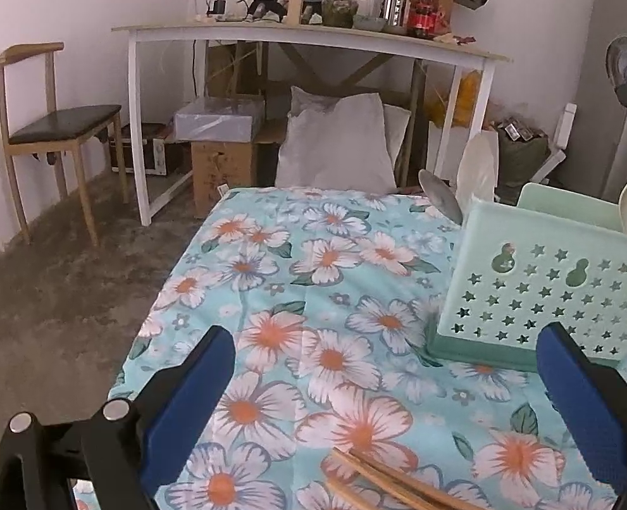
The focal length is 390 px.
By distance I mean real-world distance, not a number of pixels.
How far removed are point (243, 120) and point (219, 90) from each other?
0.62 meters

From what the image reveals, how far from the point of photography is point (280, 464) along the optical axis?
0.687ft

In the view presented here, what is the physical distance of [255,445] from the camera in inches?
8.57

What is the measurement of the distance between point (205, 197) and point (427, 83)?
132.4 cm

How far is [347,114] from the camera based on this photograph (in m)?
1.52

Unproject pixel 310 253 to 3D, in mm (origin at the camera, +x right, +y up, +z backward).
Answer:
(-3, 2, -386)

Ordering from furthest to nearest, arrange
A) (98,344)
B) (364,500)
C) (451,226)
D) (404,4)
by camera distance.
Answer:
(404,4)
(98,344)
(451,226)
(364,500)

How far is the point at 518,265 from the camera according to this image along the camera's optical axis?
239mm

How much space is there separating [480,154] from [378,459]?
0.22 meters

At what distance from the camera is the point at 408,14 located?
3.994 ft

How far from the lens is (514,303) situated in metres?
0.26

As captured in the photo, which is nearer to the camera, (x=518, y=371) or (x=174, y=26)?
(x=518, y=371)

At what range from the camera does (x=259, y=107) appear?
1.37 m

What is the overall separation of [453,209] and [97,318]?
1.03 meters

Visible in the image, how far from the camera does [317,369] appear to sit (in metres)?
0.26

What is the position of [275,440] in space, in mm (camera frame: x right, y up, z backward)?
(-27, -114, -221)

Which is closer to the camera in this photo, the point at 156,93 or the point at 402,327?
the point at 402,327

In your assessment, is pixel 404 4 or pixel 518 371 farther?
pixel 404 4

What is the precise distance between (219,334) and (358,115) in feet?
5.10

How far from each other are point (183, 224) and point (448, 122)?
3.713ft

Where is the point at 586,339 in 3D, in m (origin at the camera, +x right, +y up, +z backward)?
(0.216, -0.074, -0.253)

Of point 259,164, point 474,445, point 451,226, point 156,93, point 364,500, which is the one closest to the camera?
point 364,500

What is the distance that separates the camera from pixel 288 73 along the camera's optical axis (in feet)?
6.67
